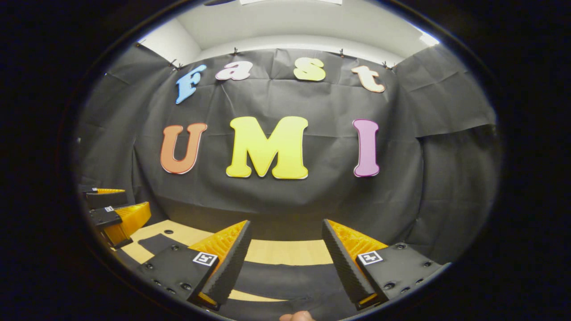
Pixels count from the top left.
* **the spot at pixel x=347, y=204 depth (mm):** 681
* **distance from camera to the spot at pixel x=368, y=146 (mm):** 683
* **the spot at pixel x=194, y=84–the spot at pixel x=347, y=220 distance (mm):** 1194
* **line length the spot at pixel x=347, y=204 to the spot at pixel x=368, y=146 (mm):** 368
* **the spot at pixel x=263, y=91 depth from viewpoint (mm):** 662
